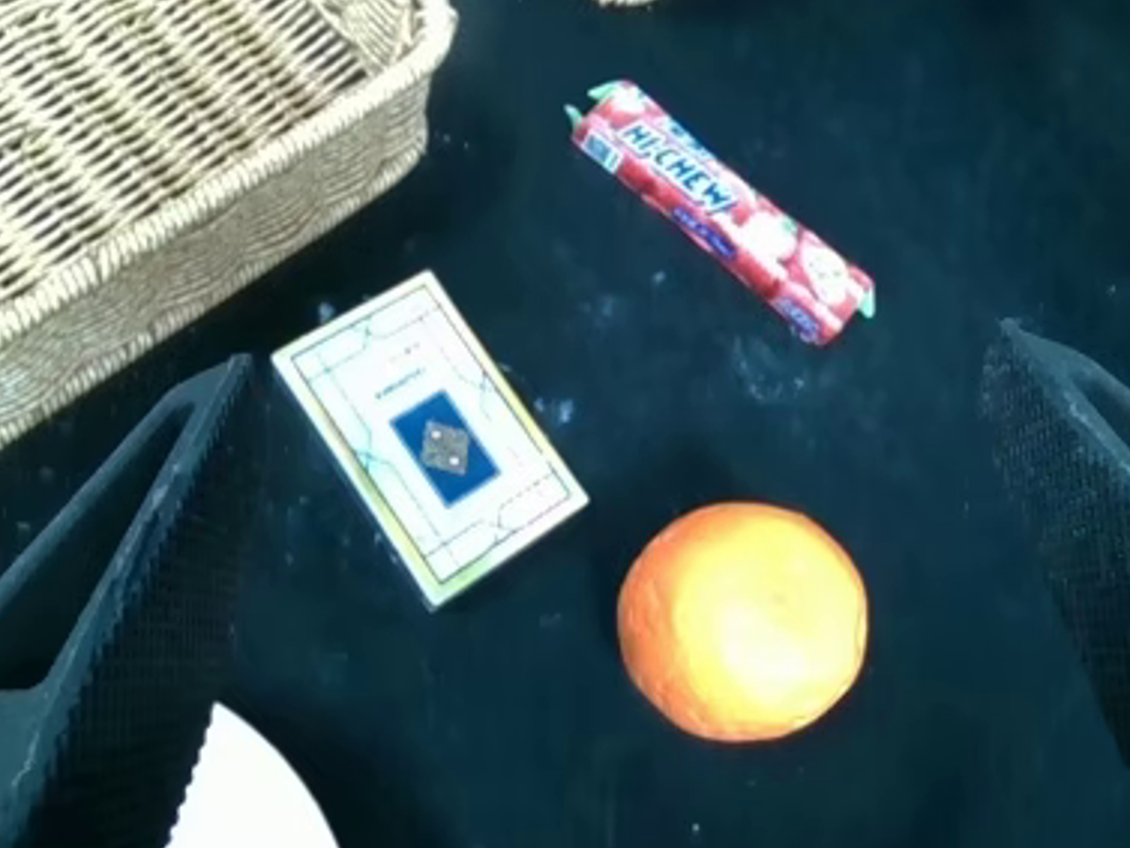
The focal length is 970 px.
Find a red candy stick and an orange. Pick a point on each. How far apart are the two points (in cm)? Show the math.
Red candy stick: at (720, 211), depth ≈ 35.5 cm
Orange: at (741, 621), depth ≈ 26.1 cm
Difference across the image ≈ 13.0 cm
Depth difference = 35.5 − 26.1 = 9.4 cm
Straight-line distance = √(difference across the image² + depth difference²) = √(13.0² + 9.4²) = 16.0 cm
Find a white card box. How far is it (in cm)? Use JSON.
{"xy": [430, 441], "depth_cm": 30.9}
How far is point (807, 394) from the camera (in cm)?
36.1
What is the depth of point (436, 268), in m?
0.344
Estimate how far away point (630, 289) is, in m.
0.358
